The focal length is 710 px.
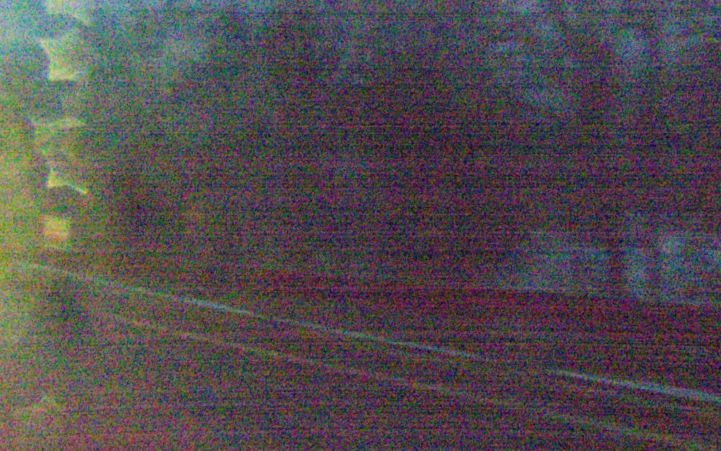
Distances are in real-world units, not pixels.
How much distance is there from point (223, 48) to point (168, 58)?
1768 cm

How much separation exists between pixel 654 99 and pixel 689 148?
5.32 meters

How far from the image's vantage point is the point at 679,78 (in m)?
27.6

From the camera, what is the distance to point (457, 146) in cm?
4249

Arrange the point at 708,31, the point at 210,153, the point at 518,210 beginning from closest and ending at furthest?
the point at 518,210
the point at 708,31
the point at 210,153

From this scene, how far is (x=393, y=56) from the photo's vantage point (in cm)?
3431

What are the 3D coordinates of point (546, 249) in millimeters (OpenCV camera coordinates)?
(7710, 963, 29217)

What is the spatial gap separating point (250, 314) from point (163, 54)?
25.8 meters

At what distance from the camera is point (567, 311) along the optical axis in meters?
24.6

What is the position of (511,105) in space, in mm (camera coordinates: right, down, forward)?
(7575, -5823, 35003)

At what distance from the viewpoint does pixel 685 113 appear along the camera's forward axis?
2800cm

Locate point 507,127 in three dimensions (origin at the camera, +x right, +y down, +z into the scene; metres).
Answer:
(8.14, -5.24, 38.83)

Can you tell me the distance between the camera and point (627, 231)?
29.4 meters

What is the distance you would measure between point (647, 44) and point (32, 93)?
64858 mm

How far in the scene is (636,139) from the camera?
3498cm

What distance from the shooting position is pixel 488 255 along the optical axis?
29701mm

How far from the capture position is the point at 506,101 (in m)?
35.0

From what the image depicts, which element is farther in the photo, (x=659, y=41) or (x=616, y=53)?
(x=616, y=53)

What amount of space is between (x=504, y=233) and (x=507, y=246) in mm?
542

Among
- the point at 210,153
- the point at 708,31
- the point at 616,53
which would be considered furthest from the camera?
the point at 210,153

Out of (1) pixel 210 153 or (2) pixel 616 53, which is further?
(1) pixel 210 153

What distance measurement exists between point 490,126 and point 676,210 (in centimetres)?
1607

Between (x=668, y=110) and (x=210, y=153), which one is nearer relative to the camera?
(x=668, y=110)
